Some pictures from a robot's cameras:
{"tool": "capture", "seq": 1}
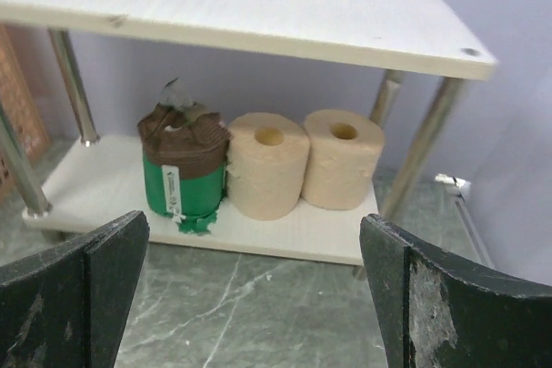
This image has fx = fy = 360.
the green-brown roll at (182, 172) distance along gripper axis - 19.8 centimeters
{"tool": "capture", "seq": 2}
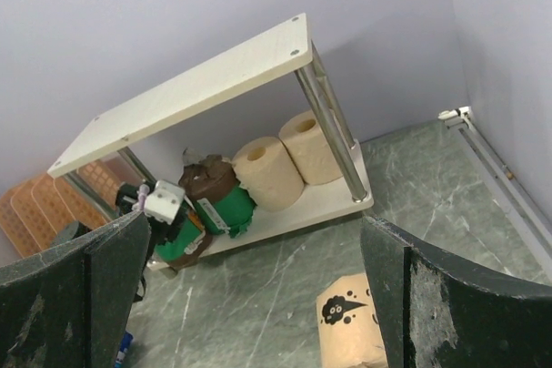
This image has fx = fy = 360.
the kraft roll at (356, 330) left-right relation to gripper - right
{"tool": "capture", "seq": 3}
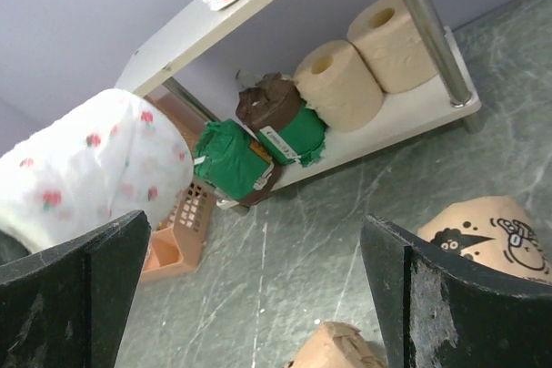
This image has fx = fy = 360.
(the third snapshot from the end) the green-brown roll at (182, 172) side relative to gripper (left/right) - left
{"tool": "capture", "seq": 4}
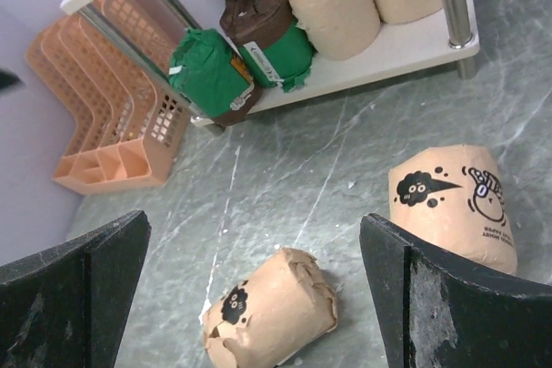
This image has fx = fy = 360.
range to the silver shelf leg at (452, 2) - 40.9 centimeters
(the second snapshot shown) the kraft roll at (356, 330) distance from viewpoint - 42.1 centimeters
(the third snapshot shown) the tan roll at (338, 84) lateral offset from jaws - 10.9 centimeters right
